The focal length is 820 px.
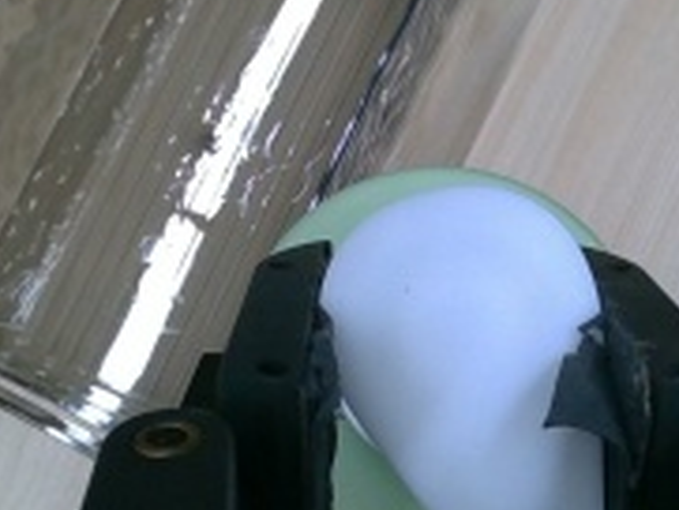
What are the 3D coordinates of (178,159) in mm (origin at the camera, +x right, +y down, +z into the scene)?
(-74, -44, 381)

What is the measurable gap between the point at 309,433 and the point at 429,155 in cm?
29.6

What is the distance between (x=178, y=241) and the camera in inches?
14.73

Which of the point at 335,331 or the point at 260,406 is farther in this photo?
the point at 335,331

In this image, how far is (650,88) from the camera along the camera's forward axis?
1.175ft

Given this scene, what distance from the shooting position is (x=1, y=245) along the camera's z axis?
1.257 ft

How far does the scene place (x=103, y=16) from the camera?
391mm

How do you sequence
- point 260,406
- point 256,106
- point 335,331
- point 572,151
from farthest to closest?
point 256,106
point 572,151
point 335,331
point 260,406

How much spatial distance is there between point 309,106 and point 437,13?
0.242ft

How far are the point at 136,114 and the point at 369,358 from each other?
0.317 metres

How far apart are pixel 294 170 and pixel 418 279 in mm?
282

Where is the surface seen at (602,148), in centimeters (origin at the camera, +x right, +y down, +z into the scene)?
(11.6, -4.7, 35.6)

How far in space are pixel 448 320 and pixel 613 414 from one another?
0.021 m

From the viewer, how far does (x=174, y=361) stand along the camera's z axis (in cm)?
36.5

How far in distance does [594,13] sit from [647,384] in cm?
32.7

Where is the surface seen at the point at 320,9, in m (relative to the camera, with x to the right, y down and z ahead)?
(-0.009, -0.115, 0.385)

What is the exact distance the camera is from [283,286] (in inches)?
3.97

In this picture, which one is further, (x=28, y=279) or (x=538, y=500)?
(x=28, y=279)

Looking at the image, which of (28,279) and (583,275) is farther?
(28,279)

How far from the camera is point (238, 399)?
77mm

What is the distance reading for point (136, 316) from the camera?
370 mm

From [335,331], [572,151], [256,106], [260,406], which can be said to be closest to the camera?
[260,406]

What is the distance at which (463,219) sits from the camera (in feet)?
0.338
